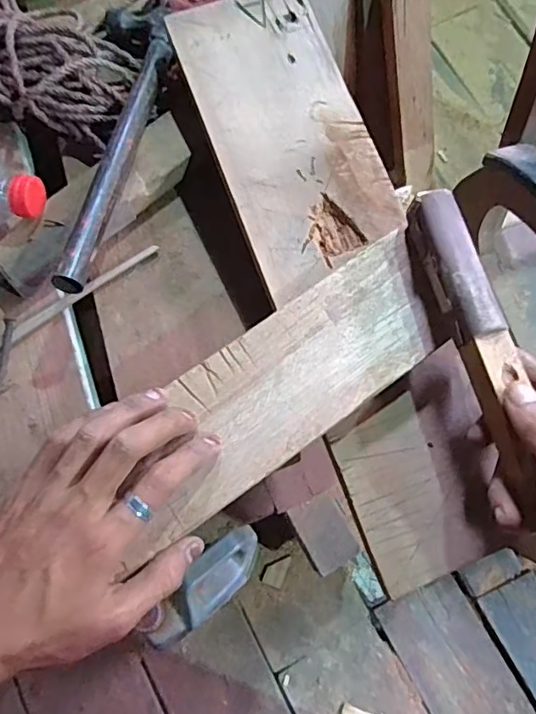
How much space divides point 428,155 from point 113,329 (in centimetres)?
92.0

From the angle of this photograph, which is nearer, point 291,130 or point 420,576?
point 420,576

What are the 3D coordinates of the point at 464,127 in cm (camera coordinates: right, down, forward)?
(46.5, -54.3, 127.0)

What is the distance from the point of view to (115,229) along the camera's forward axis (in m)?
0.441

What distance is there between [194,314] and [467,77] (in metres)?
1.202

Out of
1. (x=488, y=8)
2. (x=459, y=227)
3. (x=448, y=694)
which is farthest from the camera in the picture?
(x=488, y=8)

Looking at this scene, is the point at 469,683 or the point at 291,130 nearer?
the point at 291,130

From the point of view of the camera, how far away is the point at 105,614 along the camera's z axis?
30.7 centimetres

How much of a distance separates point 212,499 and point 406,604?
0.785m

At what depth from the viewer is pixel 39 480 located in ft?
1.067

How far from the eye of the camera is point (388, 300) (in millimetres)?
374

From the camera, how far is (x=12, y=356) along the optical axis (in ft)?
1.388

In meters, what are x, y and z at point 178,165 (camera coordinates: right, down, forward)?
(-0.071, -0.154, 0.445)

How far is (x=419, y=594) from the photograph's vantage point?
3.249 feet

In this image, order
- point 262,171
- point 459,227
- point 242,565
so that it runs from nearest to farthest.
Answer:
point 459,227 → point 262,171 → point 242,565

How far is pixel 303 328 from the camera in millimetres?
369

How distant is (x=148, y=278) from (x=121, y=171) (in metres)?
0.082

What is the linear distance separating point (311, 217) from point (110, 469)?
0.230 metres

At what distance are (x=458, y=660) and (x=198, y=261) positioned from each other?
879 mm

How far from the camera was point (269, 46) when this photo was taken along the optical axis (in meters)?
0.445

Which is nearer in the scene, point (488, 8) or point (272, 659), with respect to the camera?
point (272, 659)

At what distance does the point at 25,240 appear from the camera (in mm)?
431

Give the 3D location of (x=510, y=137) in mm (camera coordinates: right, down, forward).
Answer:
(306, -276, 674)
